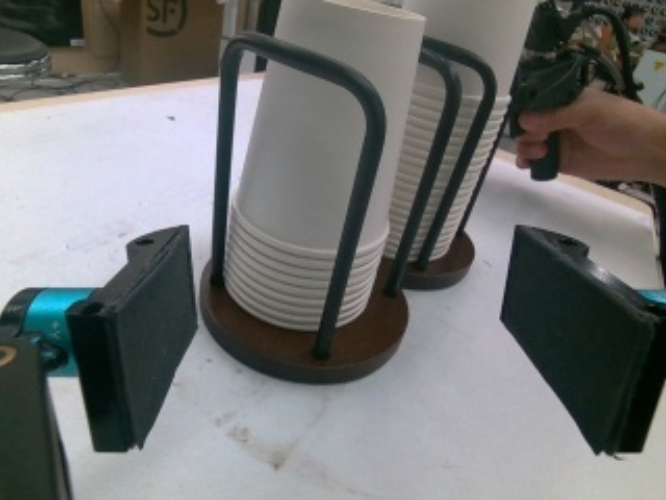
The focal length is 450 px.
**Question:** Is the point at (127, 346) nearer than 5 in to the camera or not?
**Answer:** Yes

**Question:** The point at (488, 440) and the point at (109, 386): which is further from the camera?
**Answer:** point at (488, 440)

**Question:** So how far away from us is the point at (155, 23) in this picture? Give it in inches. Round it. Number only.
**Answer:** 87

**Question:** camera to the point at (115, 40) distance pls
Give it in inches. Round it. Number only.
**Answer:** 94

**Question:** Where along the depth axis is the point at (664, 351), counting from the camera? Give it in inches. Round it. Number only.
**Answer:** 3

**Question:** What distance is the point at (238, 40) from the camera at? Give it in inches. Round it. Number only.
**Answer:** 6

